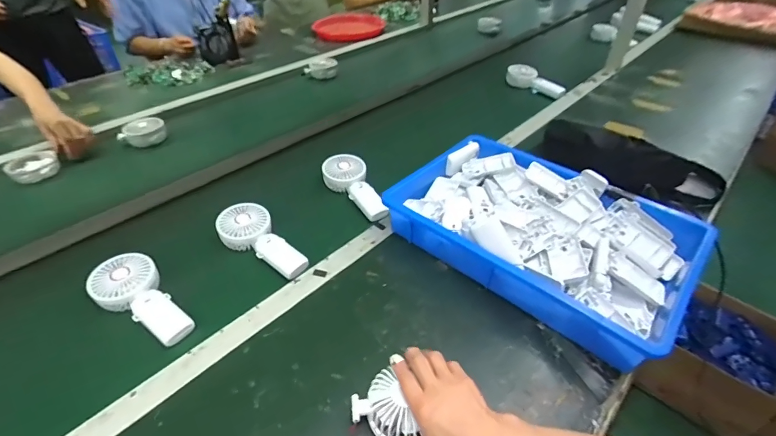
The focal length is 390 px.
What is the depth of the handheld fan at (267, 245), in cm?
68.2
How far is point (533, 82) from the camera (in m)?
1.194
